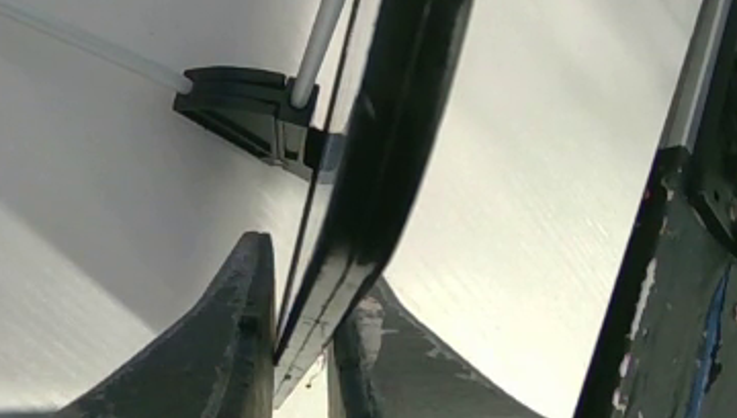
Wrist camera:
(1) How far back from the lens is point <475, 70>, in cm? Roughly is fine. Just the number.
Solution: 37
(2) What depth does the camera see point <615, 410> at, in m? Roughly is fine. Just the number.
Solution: 0.40
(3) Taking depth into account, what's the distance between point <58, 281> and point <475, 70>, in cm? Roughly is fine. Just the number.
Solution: 20
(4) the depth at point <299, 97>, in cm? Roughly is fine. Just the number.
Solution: 28
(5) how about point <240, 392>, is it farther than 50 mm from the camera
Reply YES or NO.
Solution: YES
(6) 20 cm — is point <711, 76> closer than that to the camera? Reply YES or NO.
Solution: NO
